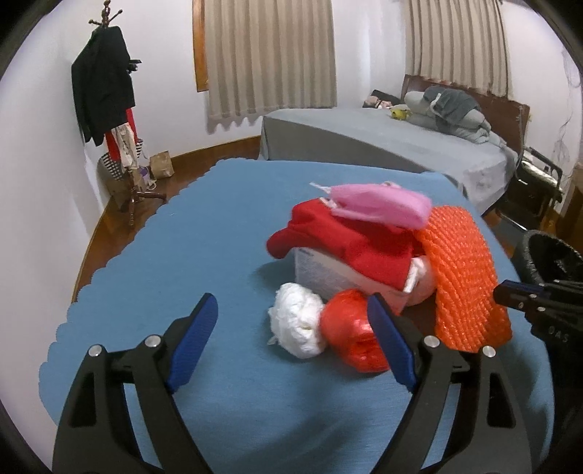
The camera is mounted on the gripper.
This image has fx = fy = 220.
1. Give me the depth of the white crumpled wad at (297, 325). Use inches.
The depth is 5.5 in.
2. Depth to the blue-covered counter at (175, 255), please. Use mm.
It's roughly 268 mm from the lens.
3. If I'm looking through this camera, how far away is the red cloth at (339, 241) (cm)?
The red cloth at (339, 241) sits about 16.0 cm away.
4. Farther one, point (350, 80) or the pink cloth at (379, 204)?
I think point (350, 80).
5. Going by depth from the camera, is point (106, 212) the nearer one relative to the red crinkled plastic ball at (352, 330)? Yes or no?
no
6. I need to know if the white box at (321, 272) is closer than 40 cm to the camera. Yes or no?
yes
